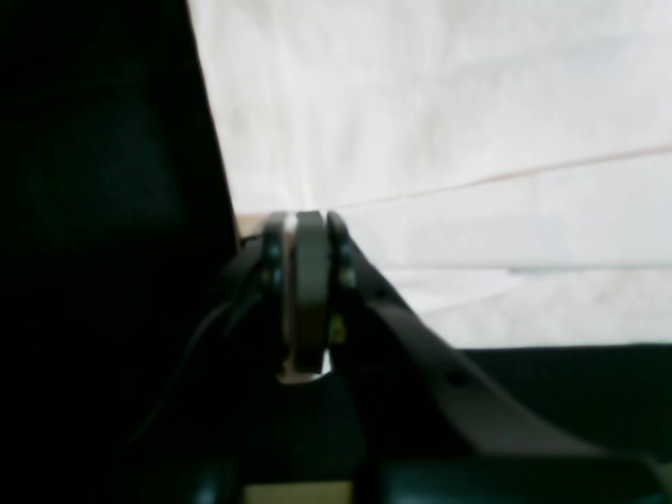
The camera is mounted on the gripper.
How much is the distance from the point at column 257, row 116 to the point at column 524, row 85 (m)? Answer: about 0.091 m
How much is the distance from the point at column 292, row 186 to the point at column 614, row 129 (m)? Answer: about 0.110 m
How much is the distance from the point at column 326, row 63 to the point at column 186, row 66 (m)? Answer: about 0.048 m
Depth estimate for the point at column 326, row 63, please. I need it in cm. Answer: about 12.8 cm
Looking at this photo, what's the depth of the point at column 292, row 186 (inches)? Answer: about 5.5 in
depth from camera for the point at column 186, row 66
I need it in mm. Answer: about 127 mm
